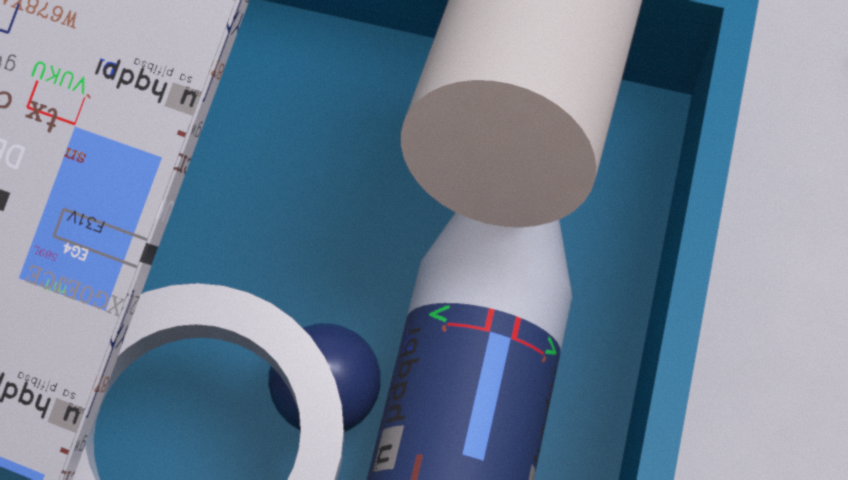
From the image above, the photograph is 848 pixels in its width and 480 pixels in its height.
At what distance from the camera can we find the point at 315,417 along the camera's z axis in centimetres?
65.9

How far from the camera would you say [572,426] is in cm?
72.8

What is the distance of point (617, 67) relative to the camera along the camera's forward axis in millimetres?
645

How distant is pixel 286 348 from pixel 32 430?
9.3cm

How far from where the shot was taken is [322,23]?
795 mm

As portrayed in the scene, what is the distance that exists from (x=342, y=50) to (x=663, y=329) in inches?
7.99

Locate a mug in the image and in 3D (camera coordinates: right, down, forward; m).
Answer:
(517, 106), at (0.031, -0.044, 0.609)

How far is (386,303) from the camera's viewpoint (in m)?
0.74

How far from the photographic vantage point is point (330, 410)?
65.9 cm

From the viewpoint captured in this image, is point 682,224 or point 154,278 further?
point 154,278

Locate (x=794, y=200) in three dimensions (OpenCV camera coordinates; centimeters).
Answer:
(15.4, -1.6, 77.5)

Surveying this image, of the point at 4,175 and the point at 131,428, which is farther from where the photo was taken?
the point at 131,428

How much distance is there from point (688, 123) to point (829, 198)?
0.07 m

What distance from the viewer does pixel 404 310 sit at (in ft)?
2.44

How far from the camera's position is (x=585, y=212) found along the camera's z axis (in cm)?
76.5

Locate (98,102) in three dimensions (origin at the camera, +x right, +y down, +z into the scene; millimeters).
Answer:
(-114, -48, 651)

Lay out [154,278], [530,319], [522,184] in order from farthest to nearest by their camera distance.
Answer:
1. [154,278]
2. [530,319]
3. [522,184]

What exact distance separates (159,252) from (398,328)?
0.332 ft
